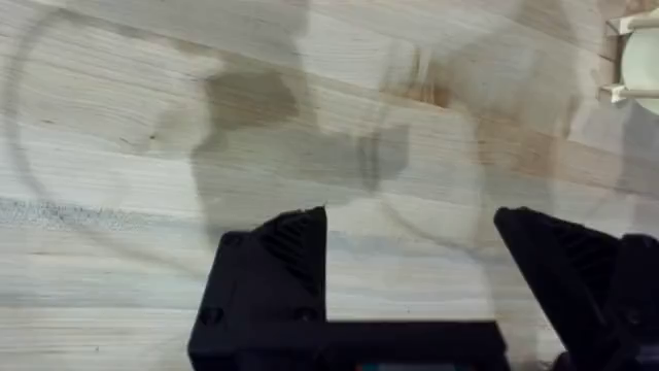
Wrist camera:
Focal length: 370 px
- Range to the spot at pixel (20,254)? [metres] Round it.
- About 0.29 m.
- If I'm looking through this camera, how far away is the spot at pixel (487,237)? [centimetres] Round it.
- 43 cm.
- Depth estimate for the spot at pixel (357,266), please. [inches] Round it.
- It's about 15 in away.
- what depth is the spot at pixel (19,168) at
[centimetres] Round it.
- Close to 27 cm.
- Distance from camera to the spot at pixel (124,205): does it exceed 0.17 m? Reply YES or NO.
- YES
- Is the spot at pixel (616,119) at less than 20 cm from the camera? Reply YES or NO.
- NO
